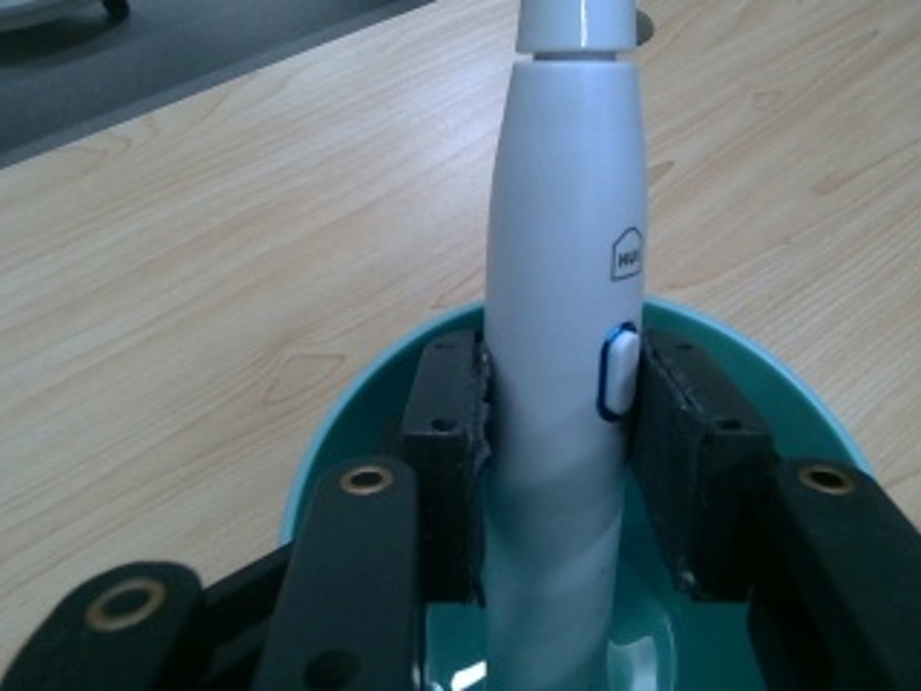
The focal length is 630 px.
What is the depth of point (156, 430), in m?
0.208
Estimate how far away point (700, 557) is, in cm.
7.6
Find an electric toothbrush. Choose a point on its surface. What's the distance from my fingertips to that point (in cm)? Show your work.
Where the fingertips would meet: at (545, 387), depth ≈ 11.4 cm
Electric toothbrush: at (565, 220), depth ≈ 8.6 cm
Forward = object depth − fingertip depth = 8.6 − 11.4 = -2.8 cm
Right of the fingertips ≈ 0.0 cm
Down from the fingertips ≈ -2.5 cm
Straight-line distance = √(forward² + right² + down²) = √((-2.8)² + 0.0² + (-2.5)²) = 3.8 cm
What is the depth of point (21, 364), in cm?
22.2
